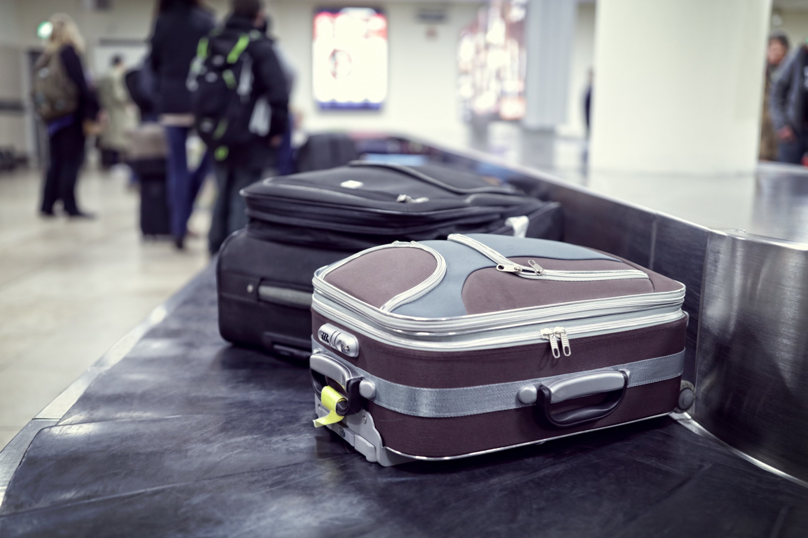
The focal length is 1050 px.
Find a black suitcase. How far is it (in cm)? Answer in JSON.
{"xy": [347, 230], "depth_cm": 222.5}
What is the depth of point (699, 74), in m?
2.880
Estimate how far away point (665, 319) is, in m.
2.000
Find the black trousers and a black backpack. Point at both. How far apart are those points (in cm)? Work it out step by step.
Black trousers: pixel (229, 202), depth ~ 441.6 cm
Black backpack: pixel (223, 91), depth ~ 411.0 cm
Gap across the image ~ 41.6 cm
Depth gap = 441.6 - 411.0 = 30.6 cm
Distance = sqrt(gap across the image**2 + depth gap**2) = sqrt(41.6**2 + 30.6**2) = 51.6 cm
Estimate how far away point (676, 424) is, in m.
2.068
